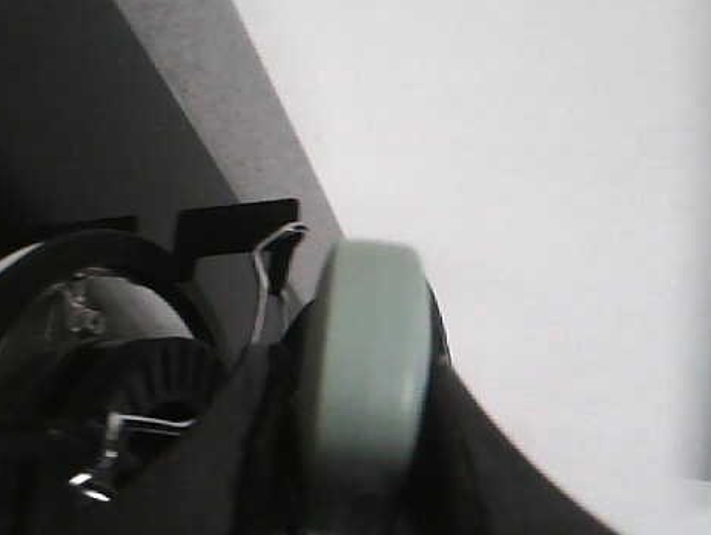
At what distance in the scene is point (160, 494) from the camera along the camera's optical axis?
7.5cm

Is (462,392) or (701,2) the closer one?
(462,392)

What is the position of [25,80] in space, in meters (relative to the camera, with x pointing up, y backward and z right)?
(0.059, -0.238, -0.105)

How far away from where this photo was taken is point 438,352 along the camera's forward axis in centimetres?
11.7

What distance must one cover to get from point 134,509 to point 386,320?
42mm

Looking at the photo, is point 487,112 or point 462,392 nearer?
point 462,392

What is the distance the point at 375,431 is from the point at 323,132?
39.0 cm

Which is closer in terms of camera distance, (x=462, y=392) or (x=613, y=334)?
(x=462, y=392)

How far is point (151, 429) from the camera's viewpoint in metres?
0.18

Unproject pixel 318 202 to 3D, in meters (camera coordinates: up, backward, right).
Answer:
(0.044, -0.508, -0.025)

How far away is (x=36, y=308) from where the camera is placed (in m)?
0.19

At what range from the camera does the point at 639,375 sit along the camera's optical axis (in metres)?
0.66

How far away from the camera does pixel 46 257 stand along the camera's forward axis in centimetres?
19.4

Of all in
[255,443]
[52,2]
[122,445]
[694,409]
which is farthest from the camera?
[694,409]

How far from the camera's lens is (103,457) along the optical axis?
0.16 metres

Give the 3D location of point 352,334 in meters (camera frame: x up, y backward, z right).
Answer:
(-0.009, -0.101, 0.000)

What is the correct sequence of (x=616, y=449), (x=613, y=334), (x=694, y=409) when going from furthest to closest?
(x=616, y=449), (x=694, y=409), (x=613, y=334)

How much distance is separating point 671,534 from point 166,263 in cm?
85.6

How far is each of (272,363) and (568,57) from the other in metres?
0.34

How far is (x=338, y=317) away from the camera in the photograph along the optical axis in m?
0.10

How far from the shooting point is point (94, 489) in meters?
0.17

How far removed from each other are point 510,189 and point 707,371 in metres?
0.28
